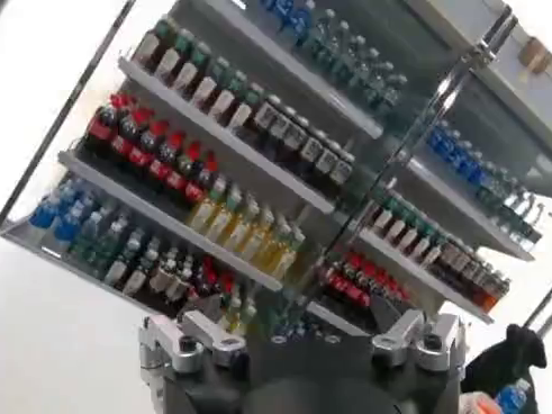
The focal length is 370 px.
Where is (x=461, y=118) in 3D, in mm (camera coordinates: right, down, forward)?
(838, -399, 1674)

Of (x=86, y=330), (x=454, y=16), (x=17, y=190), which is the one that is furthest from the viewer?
(x=454, y=16)

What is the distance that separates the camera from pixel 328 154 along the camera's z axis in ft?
4.63

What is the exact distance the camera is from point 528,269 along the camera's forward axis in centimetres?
238.4

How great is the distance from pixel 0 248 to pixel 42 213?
81.9 cm

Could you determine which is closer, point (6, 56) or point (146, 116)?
point (146, 116)

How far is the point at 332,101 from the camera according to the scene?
1371 millimetres

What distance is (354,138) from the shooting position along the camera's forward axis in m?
1.56

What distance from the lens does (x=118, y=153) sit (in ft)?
4.02

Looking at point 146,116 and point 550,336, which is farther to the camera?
point 550,336

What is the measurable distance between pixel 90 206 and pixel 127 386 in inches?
42.33

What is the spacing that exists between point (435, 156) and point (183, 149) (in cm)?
101.7

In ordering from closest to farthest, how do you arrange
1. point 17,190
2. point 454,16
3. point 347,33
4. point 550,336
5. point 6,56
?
point 17,190 → point 454,16 → point 347,33 → point 6,56 → point 550,336

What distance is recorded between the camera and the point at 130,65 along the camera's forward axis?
3.919ft

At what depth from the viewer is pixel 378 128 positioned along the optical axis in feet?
4.69

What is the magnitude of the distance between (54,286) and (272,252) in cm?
96.9

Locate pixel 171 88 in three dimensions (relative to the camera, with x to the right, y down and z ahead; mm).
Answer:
(-351, -398, 1248)

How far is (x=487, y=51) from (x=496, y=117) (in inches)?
19.46

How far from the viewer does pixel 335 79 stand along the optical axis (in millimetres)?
1385

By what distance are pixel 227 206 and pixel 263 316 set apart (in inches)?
18.10

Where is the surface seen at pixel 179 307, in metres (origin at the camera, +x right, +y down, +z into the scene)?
(-0.357, 0.372, 1.364)

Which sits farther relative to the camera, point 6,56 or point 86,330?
point 6,56

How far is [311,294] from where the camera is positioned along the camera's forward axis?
1.33m
